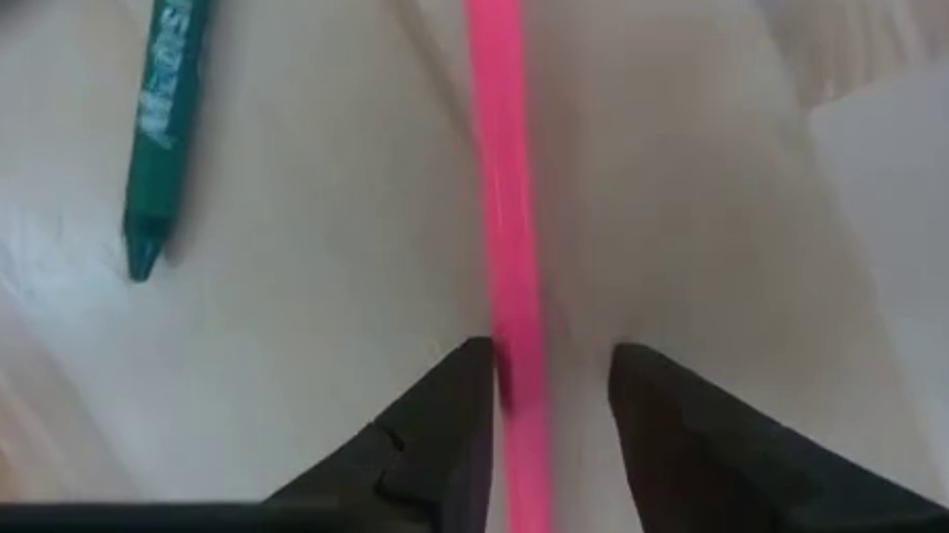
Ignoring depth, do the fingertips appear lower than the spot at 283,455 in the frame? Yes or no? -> no
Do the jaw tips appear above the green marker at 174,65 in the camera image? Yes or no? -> no
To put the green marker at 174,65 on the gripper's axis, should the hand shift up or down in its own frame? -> up
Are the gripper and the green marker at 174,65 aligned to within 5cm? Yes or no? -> no
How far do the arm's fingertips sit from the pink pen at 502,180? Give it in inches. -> 1.2in
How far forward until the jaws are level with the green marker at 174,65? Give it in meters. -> 0.011m
